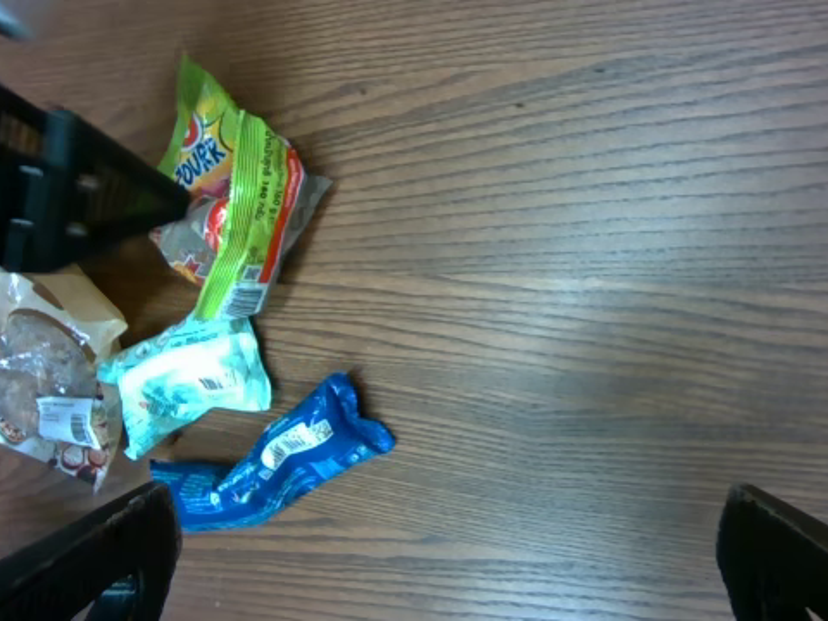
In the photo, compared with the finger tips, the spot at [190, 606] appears lower.
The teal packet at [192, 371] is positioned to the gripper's left.
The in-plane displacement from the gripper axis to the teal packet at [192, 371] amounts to 16.4 centimetres left and 11.5 centimetres down.
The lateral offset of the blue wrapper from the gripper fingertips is 7.5 centimetres left.
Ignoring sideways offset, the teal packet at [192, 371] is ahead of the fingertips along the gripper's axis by 23.6 centimetres.
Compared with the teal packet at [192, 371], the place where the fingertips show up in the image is lower.
